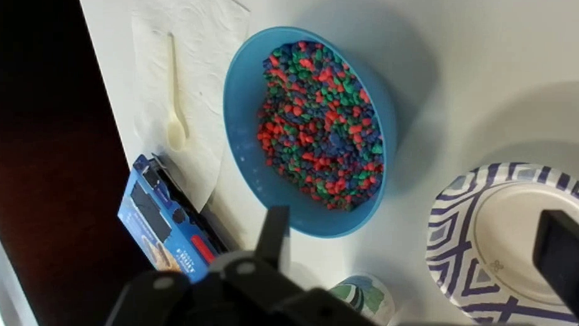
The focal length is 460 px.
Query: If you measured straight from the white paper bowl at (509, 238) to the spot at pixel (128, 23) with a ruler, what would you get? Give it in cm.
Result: 51.5 centimeters
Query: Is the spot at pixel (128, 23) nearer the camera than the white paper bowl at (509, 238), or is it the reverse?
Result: The white paper bowl at (509, 238)
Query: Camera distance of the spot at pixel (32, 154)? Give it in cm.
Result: 116.0 centimeters
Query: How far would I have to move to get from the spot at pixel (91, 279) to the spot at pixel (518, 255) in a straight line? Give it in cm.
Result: 123.3 centimeters
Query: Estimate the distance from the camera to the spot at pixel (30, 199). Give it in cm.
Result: 118.1 centimeters
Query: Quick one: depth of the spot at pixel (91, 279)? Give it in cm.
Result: 130.6 centimeters
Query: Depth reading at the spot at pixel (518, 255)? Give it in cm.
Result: 34.0 centimeters
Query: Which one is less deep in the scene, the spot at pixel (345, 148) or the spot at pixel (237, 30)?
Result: The spot at pixel (345, 148)
